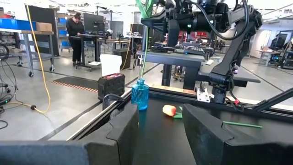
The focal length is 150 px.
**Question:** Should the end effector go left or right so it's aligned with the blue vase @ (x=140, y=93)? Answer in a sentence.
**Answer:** The side of the gripper that the blue vase @ (x=140, y=93) is on is the left.

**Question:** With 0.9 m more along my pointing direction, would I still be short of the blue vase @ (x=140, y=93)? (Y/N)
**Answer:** N

